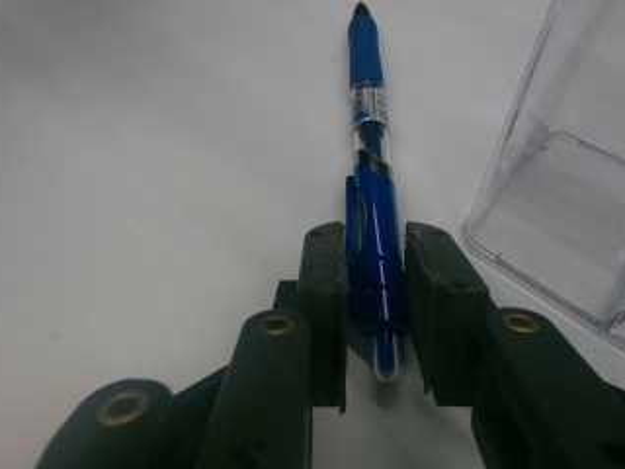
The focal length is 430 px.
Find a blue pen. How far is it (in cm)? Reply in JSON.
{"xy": [370, 196], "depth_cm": 10.0}
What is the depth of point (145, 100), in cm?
15.3
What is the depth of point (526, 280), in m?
0.112
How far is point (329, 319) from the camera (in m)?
0.072
